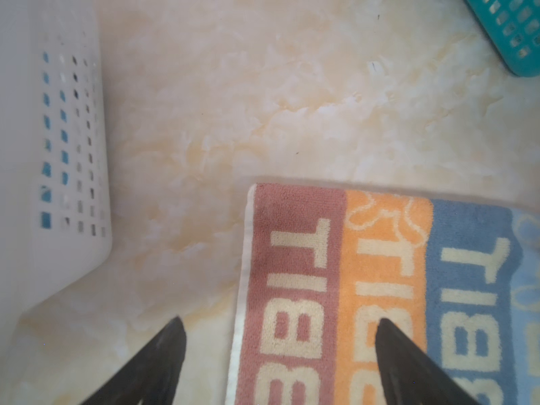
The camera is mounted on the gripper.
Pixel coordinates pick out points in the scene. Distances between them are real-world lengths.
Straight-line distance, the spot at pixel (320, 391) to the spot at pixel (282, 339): 4.1 cm.
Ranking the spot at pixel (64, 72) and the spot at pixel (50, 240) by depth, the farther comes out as the spot at pixel (64, 72).
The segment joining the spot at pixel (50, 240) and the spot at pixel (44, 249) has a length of 0.5 cm.
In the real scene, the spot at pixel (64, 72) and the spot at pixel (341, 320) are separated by 21.9 cm, point to point.
